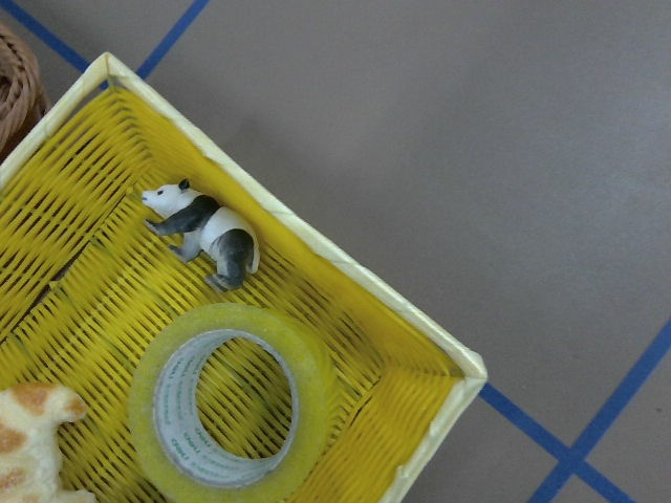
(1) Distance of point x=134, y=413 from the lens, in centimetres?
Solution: ~27.0 cm.
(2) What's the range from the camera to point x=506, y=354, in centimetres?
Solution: ~28.8 cm.
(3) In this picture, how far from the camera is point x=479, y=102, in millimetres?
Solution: ~310 mm.
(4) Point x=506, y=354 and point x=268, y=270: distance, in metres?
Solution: ~0.155 m.
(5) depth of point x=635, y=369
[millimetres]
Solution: ~277 mm.
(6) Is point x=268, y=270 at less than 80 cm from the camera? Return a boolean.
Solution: True
